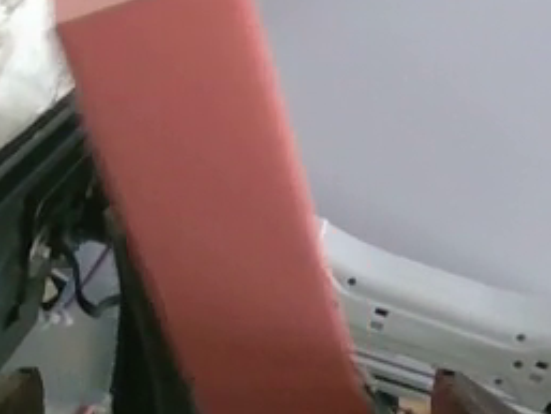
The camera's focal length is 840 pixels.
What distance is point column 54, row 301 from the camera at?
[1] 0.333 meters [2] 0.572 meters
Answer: 2
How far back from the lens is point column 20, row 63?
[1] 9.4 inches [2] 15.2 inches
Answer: 2
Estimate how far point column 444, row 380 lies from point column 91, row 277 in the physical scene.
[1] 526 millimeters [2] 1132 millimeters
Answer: 1
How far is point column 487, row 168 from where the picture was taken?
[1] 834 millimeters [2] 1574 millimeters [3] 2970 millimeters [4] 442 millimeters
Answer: 1
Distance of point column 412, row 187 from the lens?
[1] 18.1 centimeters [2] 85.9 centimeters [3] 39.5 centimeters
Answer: 2
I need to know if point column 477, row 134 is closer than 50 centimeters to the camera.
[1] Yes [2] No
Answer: 2
